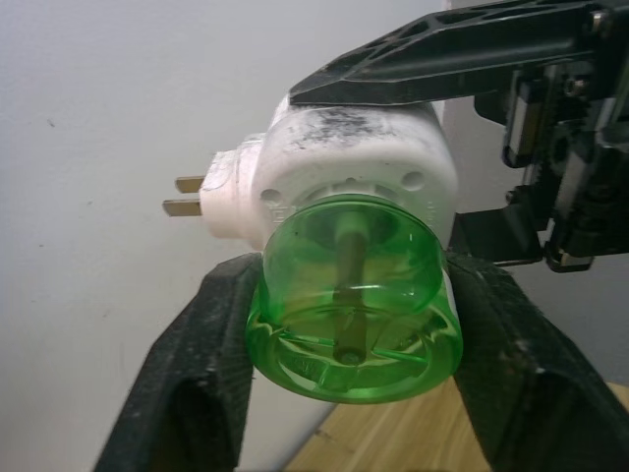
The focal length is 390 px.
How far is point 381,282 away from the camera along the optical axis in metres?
0.072

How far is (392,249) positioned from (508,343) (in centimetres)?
2.6

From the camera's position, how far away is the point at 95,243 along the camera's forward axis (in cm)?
20.5

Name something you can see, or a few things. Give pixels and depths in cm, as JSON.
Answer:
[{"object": "green bottle", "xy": [353, 300], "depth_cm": 6.9}]

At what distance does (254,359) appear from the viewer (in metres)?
0.077

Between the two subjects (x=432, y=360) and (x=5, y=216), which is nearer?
(x=432, y=360)

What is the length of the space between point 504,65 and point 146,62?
204mm

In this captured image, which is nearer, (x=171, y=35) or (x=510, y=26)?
(x=510, y=26)

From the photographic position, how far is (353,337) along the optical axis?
74 mm

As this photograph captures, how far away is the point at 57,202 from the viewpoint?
0.189m

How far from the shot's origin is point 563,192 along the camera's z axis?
10.0 centimetres

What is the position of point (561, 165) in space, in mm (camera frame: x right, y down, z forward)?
(66, -18, 102)

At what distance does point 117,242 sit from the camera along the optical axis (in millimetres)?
214

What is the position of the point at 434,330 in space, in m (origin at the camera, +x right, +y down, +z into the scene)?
(0.022, 0.018, 0.071)

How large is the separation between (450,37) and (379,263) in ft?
0.168

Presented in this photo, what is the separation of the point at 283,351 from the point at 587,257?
0.090 meters

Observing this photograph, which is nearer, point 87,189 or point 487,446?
point 487,446

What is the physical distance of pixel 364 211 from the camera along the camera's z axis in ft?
0.251
